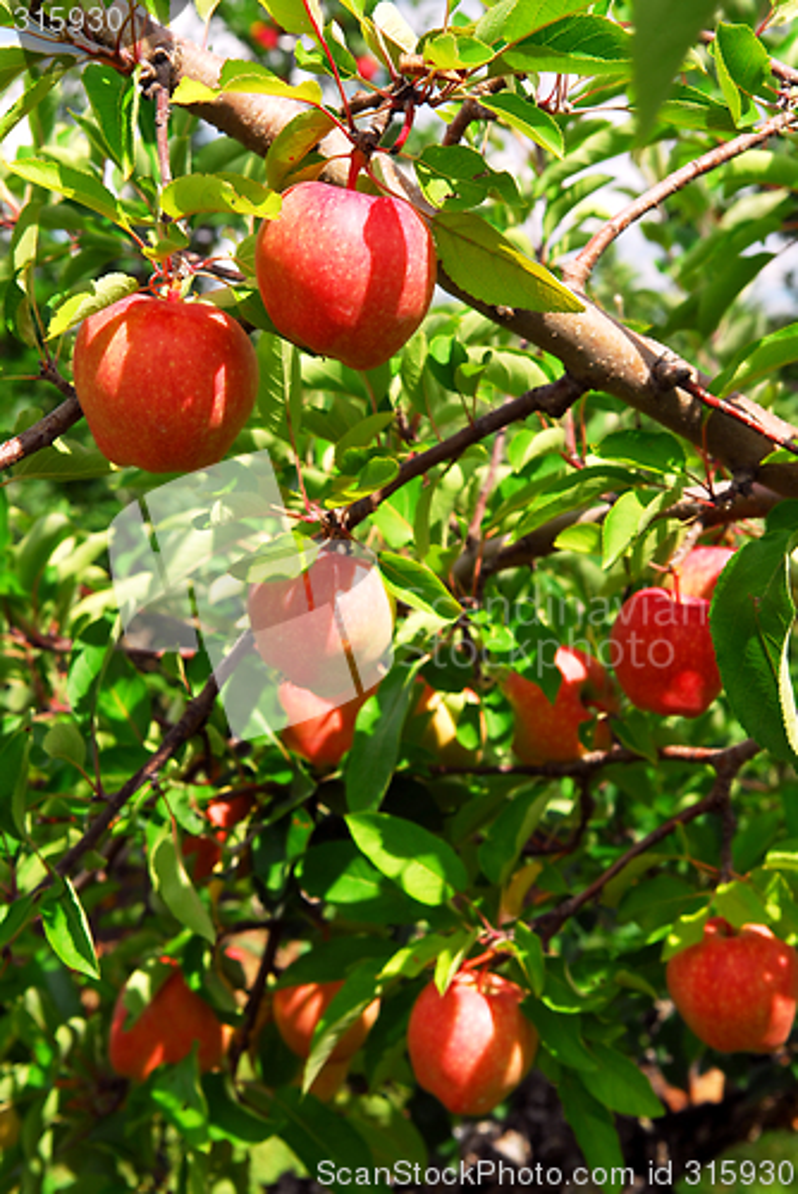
Query: Could you check if the ripe red apple at <345, 273> is closer to the camera than 40 in? Write 1 for yes and 0 for no.
Result: 1
Query: If I'm looking through this camera, how far away is the tree branch at <467, 438>? In inches, please. Number only.
Result: 26.8
Query: How far is the spot at <218, 598> from where the picture was taken? In inches, please. Number only.
Result: 37.8
Query: As seen in the photo, which lies farther from the camera: the green leaf at <495, 266> or the twig at <154, 762>?
Result: twig
Query: Depth to the spot at <653, 665>, please. In inches, please. Number only.
Result: 32.2
